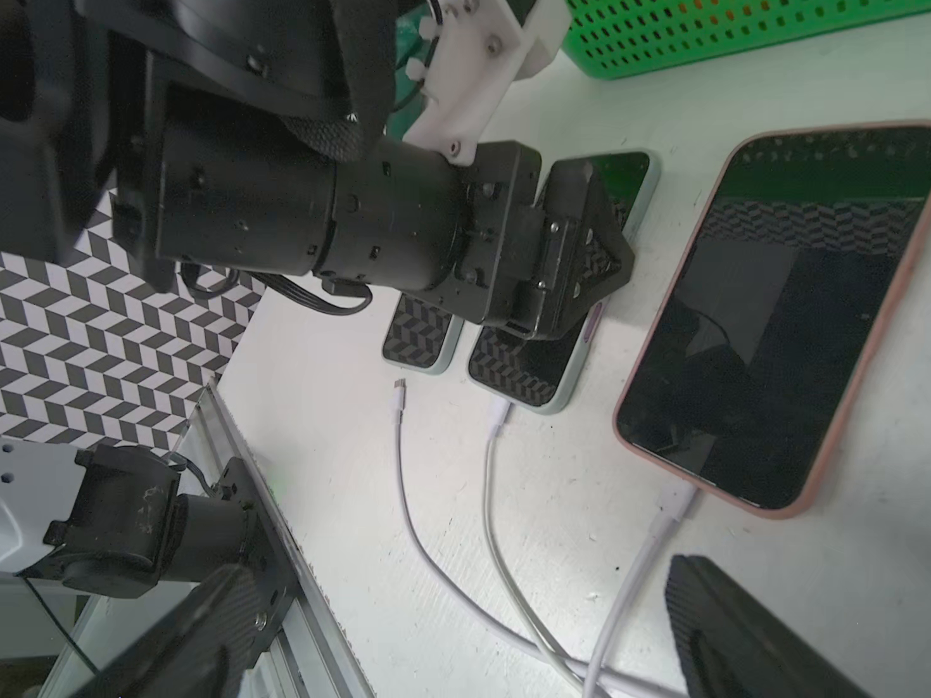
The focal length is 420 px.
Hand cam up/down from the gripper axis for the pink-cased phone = up
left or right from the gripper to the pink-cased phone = right
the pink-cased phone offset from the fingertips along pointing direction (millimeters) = 91
